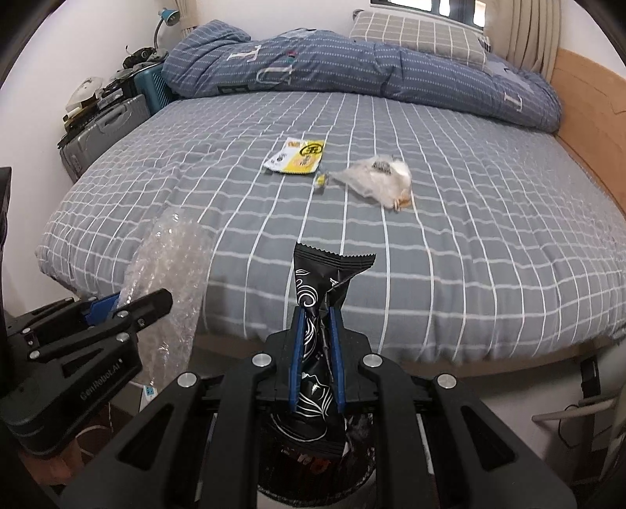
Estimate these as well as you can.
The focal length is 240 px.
**Question:** How far is the surface at (x=240, y=379) away from the surface at (x=357, y=96)?
**Answer:** 35.6 in

**Question:** Can you estimate how far the surface at (x=396, y=136) is from the surface at (x=228, y=265)?
**Answer:** 17.6 in

**Question:** Which one's further back, the surface at (x=184, y=294) or the surface at (x=228, y=265)?
**Answer:** the surface at (x=228, y=265)

